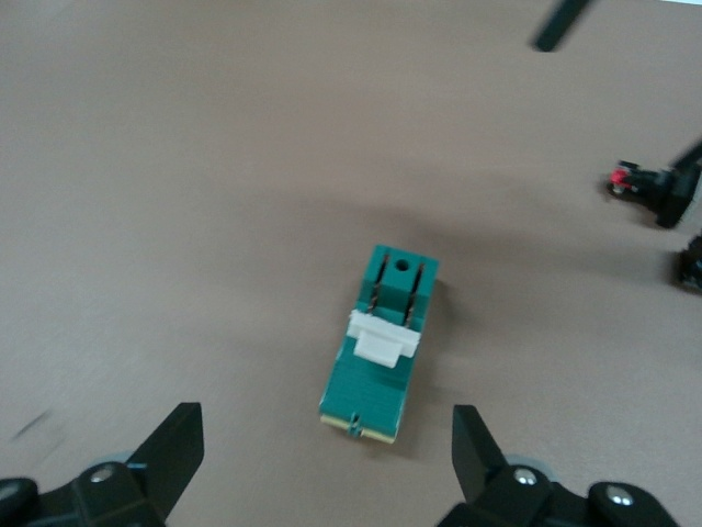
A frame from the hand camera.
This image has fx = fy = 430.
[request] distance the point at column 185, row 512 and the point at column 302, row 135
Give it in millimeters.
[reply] 308 millimeters
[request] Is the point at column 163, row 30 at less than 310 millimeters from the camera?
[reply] no
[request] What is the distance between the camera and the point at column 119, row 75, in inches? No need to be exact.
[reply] 17 inches
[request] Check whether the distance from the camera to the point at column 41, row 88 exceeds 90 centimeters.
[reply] no
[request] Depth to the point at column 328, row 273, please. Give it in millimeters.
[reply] 308 millimeters
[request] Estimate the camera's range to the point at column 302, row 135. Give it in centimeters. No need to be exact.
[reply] 39 centimeters
